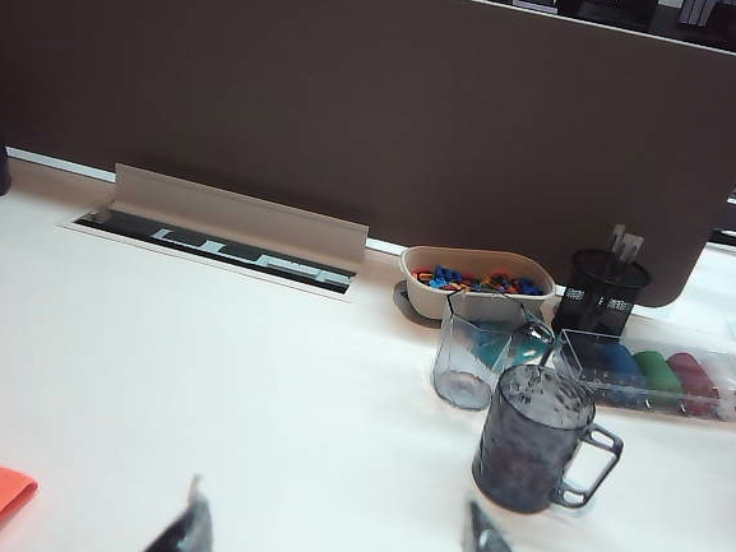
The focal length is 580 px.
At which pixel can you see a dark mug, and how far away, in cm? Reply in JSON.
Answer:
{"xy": [533, 441], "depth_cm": 43.5}

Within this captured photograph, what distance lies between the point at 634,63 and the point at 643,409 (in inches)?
14.78

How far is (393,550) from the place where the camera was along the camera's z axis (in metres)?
0.426

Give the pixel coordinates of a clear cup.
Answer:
[463,362]

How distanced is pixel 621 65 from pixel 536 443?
0.435m

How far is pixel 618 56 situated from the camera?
24.77 inches

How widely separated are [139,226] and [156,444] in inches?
15.81

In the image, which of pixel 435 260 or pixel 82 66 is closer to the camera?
pixel 435 260

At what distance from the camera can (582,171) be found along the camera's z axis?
2.287 ft

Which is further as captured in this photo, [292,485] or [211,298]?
[211,298]

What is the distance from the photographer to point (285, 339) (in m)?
0.628

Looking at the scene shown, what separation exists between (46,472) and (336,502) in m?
0.218

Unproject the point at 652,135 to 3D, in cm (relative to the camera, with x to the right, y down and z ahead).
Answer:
(32.5, -16.0, 65.8)

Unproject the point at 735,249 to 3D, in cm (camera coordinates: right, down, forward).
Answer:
(68.9, -5.0, 107.2)

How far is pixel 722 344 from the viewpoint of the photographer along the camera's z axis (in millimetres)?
759

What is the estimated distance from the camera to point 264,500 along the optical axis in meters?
0.447

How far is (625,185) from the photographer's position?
692 mm

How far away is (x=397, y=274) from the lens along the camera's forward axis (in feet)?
2.601

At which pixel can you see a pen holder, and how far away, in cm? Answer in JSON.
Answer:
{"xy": [600, 291], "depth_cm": 67.4}

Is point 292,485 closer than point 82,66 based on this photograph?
Yes
